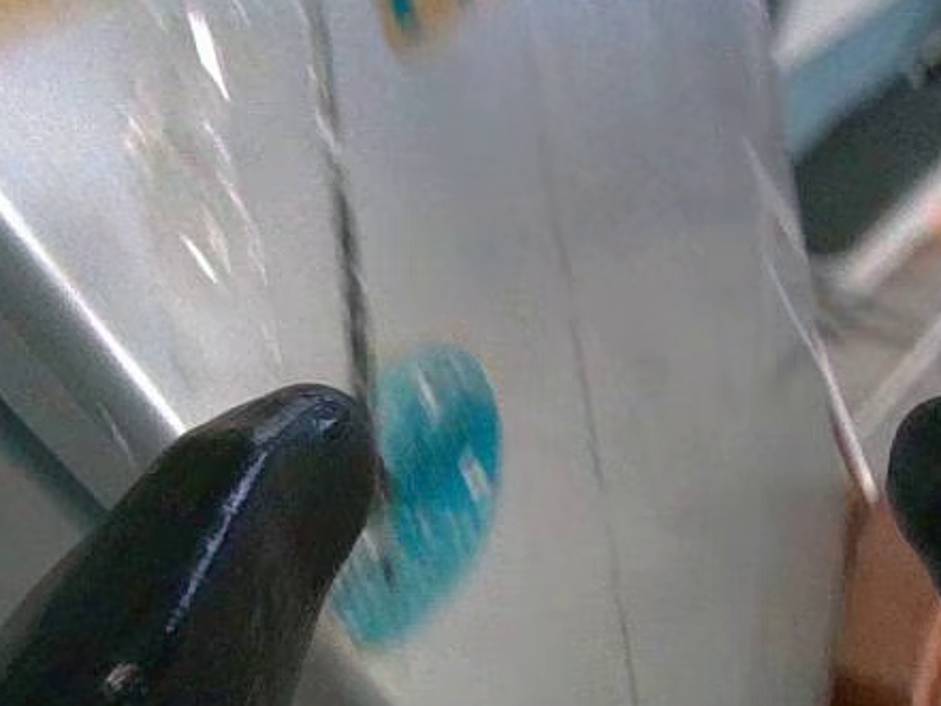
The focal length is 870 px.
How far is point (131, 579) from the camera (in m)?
0.063
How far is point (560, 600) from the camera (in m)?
0.289
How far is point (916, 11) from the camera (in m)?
0.900
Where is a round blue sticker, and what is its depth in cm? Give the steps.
Pixel: (423, 483)
Edges: (398, 640), (454, 347)
Size in pixels = sqrt((454 - 398)^2 + (640 - 347)^2) = 298 px
Physical size: about 7.7 cm
Distance from the camera = focal length * physical size / size in pixels = 870 * 7.7 / 298 = 22.5 cm
